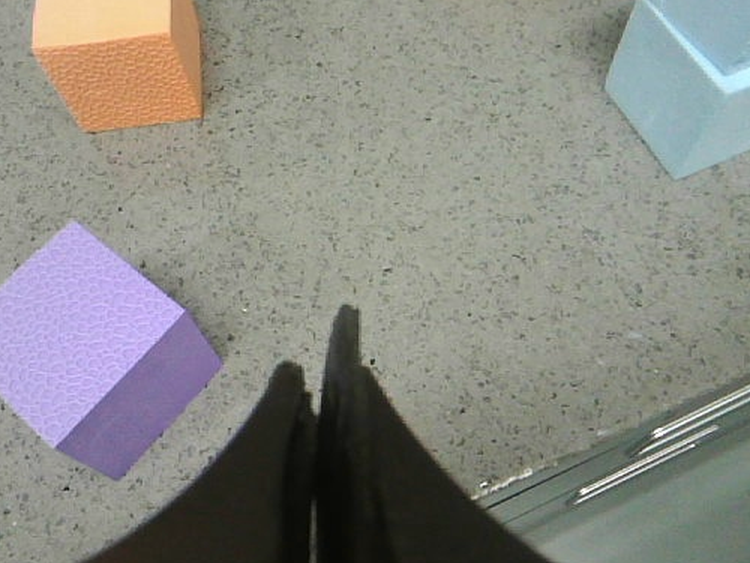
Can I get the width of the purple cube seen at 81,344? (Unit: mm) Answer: ~81 mm.
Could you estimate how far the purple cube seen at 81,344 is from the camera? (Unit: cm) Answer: ~24.8 cm.
